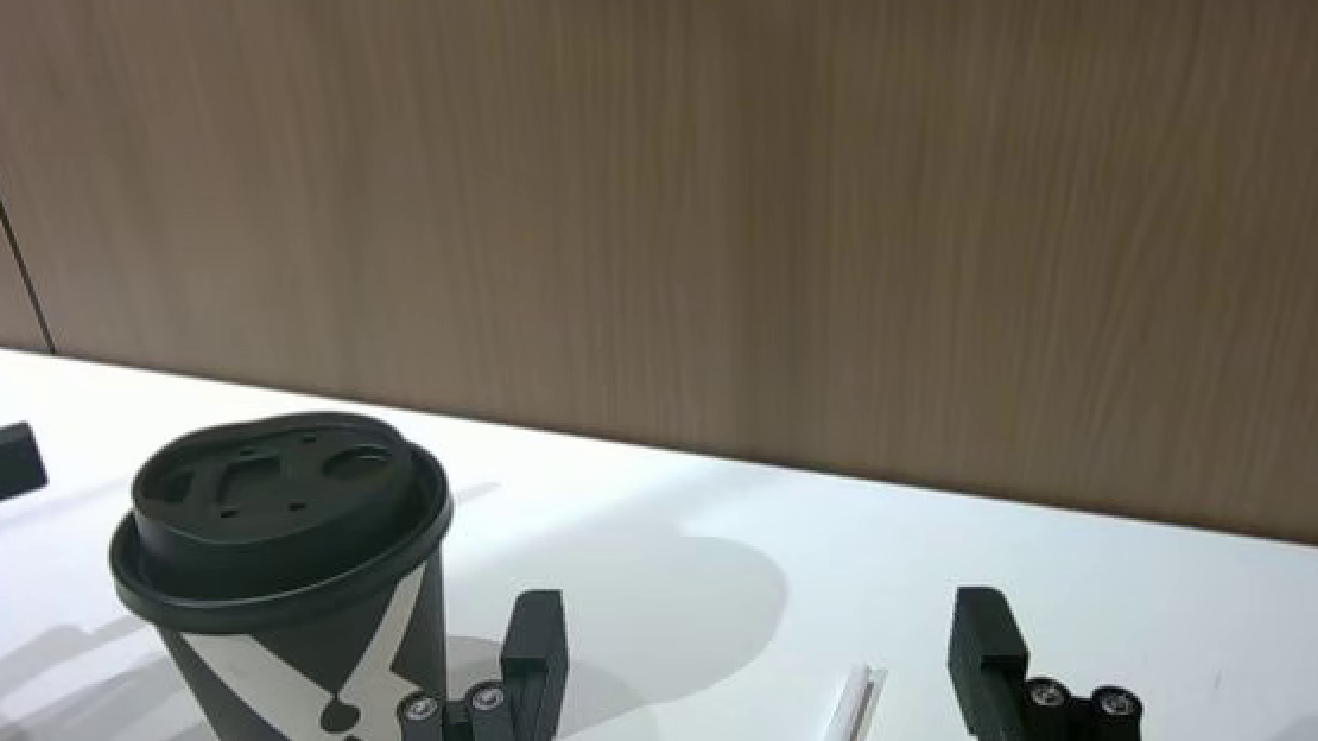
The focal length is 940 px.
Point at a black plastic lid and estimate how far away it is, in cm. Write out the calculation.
Location: (260, 523)
Edge pixels: (111, 549), (446, 493)
Size in the image = sqrt((446 - 111)^2 + (549 - 493)^2) = 340 px
True size ≈ 8.9 cm
Depth = focal length * true size / size in the image = 940 * 8.9 / 340 = 24.6 cm
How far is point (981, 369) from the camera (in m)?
0.411
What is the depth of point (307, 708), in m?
0.252
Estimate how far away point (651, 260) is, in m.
0.439
